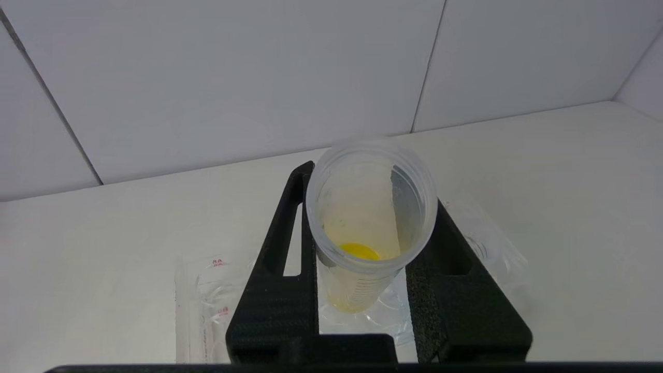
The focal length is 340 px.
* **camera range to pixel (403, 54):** 38.9 centimeters
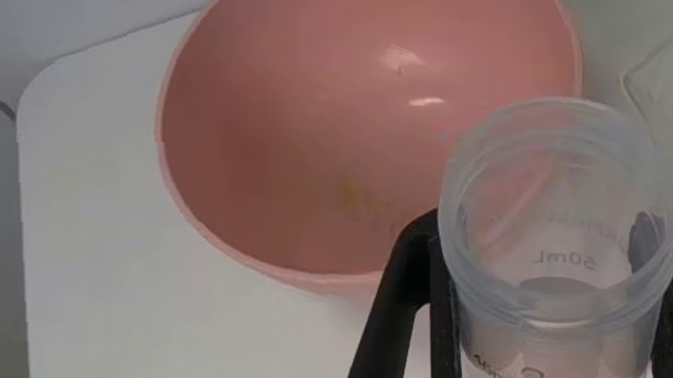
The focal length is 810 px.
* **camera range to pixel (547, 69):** 28.7 centimeters
